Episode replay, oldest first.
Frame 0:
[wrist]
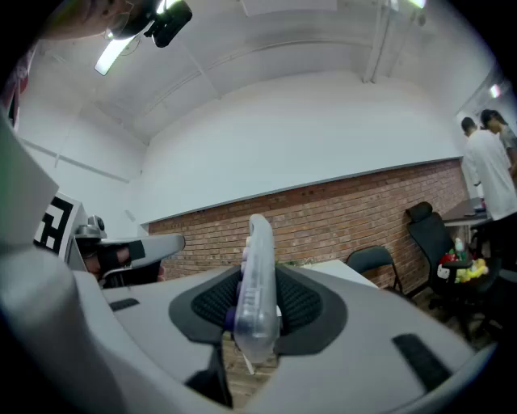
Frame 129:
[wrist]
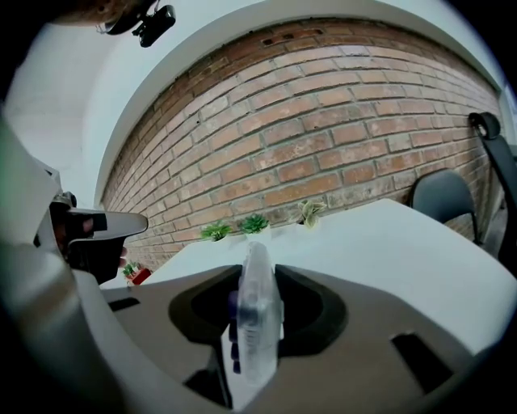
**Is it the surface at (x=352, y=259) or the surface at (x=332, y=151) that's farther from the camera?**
the surface at (x=332, y=151)

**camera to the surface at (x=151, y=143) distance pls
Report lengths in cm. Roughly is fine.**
approx. 43 cm

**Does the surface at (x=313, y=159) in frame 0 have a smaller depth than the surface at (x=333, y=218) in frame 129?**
no

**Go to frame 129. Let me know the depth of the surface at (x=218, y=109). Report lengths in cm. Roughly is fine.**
approx. 32 cm

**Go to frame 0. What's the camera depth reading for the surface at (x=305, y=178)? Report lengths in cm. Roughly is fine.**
approx. 92 cm

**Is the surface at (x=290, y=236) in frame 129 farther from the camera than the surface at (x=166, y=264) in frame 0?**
no

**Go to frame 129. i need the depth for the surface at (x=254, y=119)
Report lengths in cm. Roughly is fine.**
approx. 31 cm

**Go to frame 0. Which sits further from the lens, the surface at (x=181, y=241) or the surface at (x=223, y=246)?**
the surface at (x=223, y=246)

